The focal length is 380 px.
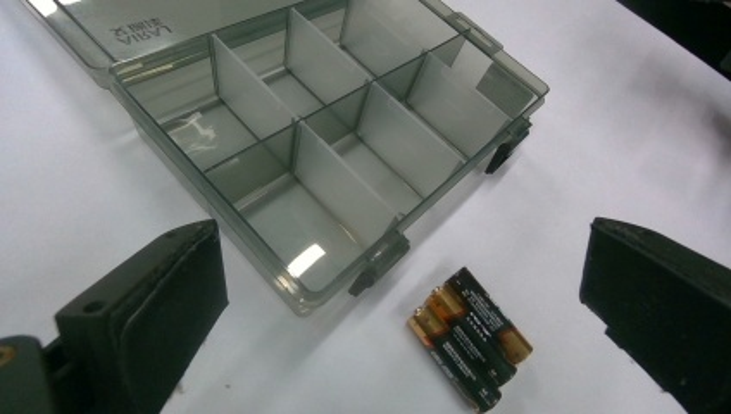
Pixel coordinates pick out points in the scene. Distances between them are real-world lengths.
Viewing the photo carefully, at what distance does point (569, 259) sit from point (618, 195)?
7.9 cm

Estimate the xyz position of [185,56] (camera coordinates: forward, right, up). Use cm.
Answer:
(17.3, -8.4, 7.0)

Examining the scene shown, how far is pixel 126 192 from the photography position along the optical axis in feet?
0.565

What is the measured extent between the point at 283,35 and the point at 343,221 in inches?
5.32

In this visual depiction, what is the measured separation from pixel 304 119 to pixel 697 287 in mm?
143

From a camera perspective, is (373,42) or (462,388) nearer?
(462,388)

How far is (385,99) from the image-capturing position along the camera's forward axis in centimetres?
18.9

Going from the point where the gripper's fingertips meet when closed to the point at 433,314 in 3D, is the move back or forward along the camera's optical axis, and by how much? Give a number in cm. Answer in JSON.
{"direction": "forward", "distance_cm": 5.5}

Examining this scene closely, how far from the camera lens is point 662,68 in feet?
1.220

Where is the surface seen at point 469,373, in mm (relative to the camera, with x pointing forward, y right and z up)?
(160, 45, -71)

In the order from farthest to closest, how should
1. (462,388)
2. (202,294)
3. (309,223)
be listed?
(309,223)
(462,388)
(202,294)

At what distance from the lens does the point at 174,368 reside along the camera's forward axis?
0.068 metres

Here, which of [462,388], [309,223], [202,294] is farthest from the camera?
[309,223]

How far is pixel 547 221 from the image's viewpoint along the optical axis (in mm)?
232

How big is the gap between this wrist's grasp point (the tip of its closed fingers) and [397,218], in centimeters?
3.9

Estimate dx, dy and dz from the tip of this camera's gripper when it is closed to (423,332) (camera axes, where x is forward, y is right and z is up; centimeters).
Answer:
(5.4, 1.6, -4.8)

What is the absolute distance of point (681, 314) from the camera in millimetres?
65

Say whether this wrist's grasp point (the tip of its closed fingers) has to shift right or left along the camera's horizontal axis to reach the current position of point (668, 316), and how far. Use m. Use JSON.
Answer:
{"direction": "right", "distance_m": 0.045}

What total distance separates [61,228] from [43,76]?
89mm

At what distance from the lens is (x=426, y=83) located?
0.744ft

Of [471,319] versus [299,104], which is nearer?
[471,319]

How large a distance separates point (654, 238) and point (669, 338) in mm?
22

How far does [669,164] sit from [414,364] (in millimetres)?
275

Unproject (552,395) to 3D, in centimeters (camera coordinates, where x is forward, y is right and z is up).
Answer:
(17.8, 9.0, -9.1)

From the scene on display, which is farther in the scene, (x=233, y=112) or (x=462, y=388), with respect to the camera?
(x=233, y=112)

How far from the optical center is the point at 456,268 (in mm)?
198

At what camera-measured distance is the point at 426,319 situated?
167 millimetres
